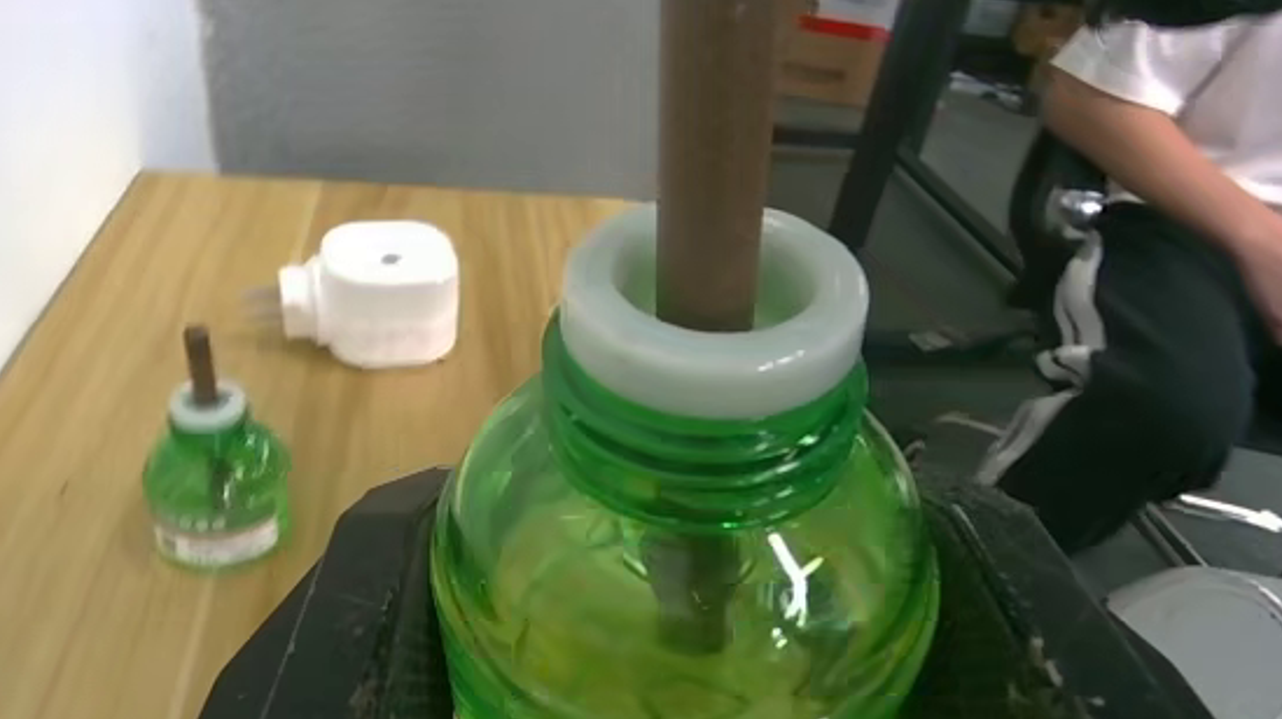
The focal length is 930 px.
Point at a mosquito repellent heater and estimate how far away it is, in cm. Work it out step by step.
Pixel: (372, 290)
Edges: (357, 222), (357, 367)
Apparent size = 367 - 222 = 145 px
Real size ~ 6.0 cm
Depth = focal length * real size / apparent size = 930 * 6.0 / 145 = 38.5 cm
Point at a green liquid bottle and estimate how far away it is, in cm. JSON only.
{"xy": [683, 601], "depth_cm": 6.9}
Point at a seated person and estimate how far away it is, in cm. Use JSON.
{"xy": [1220, 180], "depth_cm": 90.2}
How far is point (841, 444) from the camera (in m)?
0.068
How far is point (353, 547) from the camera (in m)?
0.075
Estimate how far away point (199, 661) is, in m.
0.269
